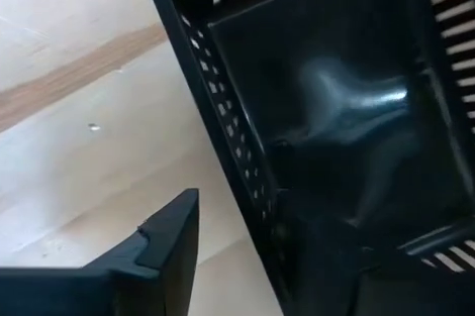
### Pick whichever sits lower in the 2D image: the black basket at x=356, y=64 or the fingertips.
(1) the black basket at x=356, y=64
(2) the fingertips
2

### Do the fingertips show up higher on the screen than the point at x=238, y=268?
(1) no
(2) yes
2

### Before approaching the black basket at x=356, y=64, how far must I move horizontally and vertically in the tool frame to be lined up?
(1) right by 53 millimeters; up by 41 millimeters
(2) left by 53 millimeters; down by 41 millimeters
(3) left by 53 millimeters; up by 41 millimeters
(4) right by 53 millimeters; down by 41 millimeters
1

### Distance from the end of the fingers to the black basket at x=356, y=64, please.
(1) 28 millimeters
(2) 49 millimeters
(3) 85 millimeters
3

